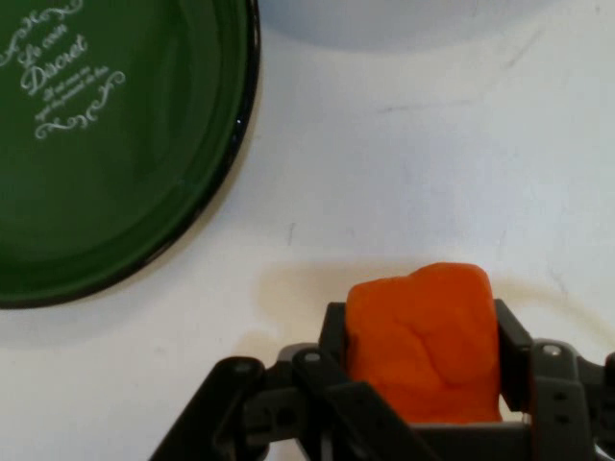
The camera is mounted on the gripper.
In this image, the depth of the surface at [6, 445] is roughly 28.4 centimeters.
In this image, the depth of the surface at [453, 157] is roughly 25.4 centimeters.
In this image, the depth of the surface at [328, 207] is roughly 26.2 centimeters.
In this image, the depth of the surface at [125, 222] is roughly 27.3 centimeters.
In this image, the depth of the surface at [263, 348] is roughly 26.4 centimeters.
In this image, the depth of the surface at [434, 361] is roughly 15.4 centimeters.
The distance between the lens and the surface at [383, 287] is 16.9 centimeters.
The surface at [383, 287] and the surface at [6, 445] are 22.2 centimeters apart.
